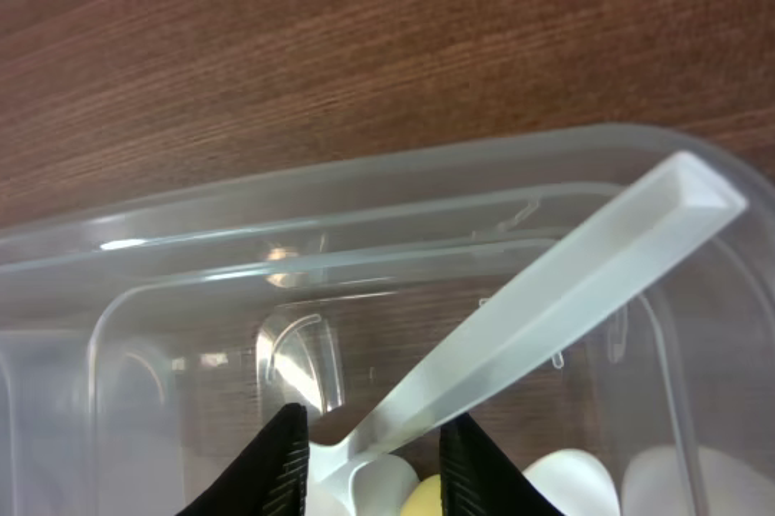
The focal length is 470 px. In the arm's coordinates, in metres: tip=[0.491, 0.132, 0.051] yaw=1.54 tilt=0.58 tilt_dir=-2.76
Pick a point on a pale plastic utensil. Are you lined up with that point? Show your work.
Pale plastic utensil: at (570, 478)
Spot straight below the gripper: (419, 381)
Offset right in the picture ≈ 0.045 m
Offset up in the picture ≈ -0.025 m
Picture right, in the arm's axes = (cos(yaw), sin(yaw)) = (cos(1.54), sin(1.54)) = (0.031, 1.000)
Picture up, in the arm's axes = (-sin(yaw), cos(yaw)) = (-1.000, 0.031)
Move = offset right × picture right + offset up × picture up = 0.045 × (0.031, 1.000) + (-0.025) × (-1.000, 0.031) = (0.026, 0.044) m
Target = tip + move = (0.491, 0.132) + (0.026, 0.044) = (0.517, 0.176) m
Length of the move = √(0.026² + 0.044²) = 0.051 m
Lined up (within 0.02 m)? 0.051 ≥ 0.02, so no
